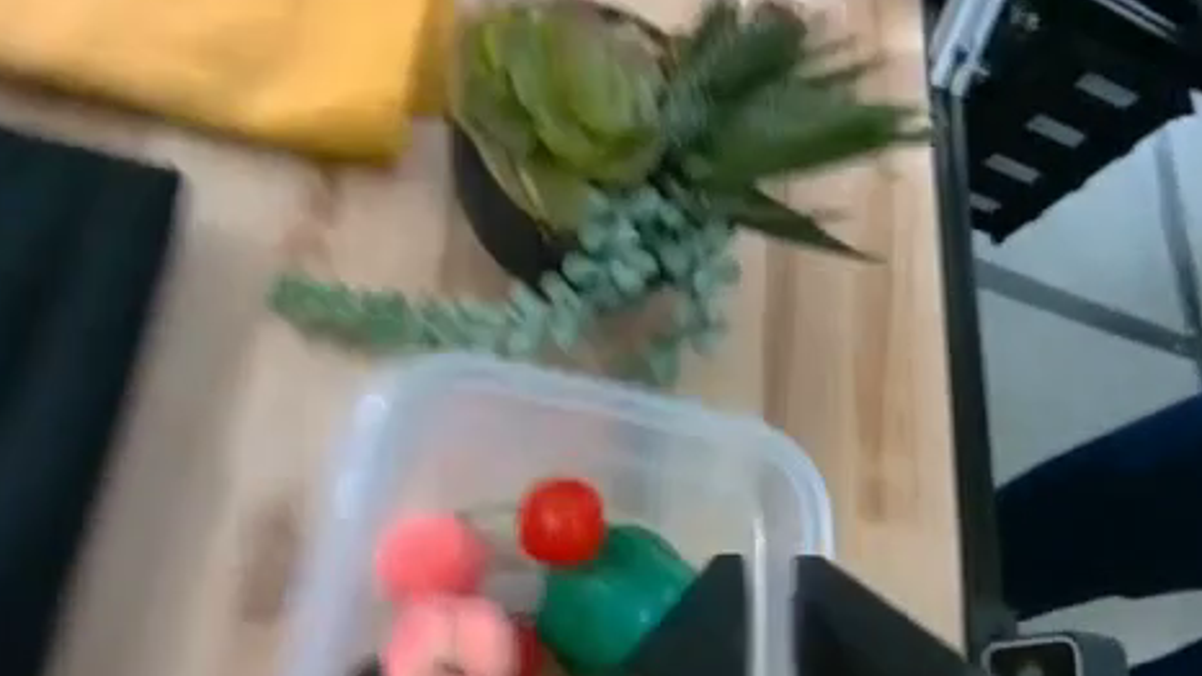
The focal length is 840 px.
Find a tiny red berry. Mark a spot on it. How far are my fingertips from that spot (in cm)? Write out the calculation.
Where the fingertips would meet: at (784, 600), depth ≈ 11.0 cm
Tiny red berry: at (563, 519), depth ≈ 22.4 cm
Forward = object depth - fingertip depth = 22.4 - 11.0 = 11.4 cm
Right of the fingertips ≈ -4.8 cm
Down from the fingertips ≈ -0.2 cm
Total distance = sqrt(forward^2 + right^2 + down^2) = sqrt(11.4^2 + (-4.8)^2 + (-0.2)^2) = 12.4 cm
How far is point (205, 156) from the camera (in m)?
0.266
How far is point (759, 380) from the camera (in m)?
0.330
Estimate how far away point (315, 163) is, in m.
0.281
